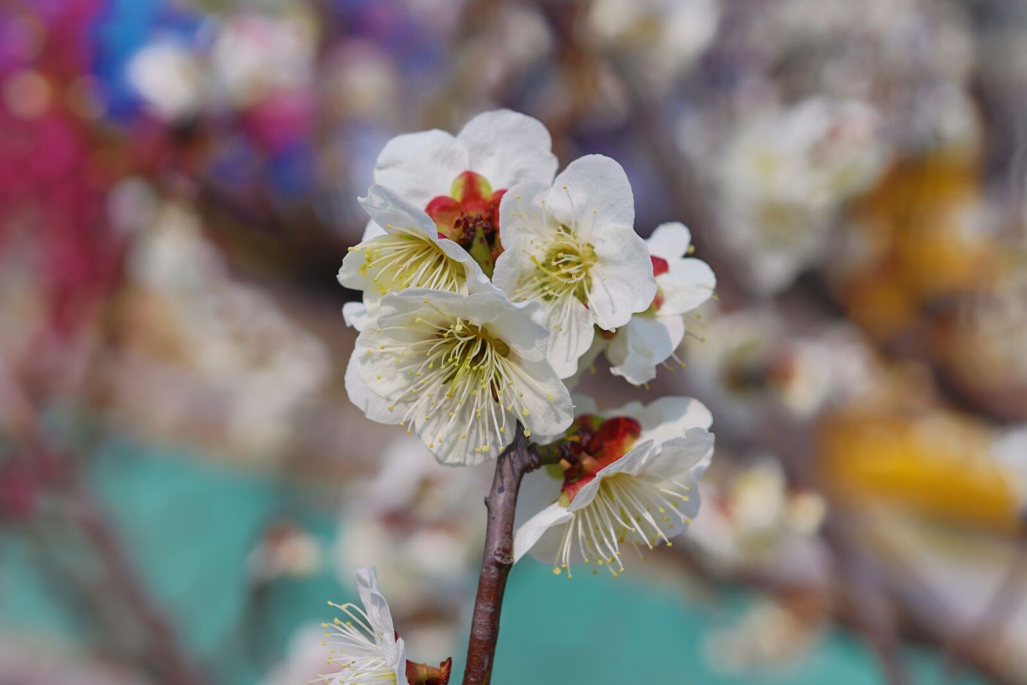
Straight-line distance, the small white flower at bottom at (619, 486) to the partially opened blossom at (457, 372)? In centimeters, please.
~2.4 centimetres.
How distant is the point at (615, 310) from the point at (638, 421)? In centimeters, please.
~1.6 centimetres.
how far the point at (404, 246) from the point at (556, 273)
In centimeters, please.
~1.7 centimetres.
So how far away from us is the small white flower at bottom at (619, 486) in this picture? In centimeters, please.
~12.0 centimetres.
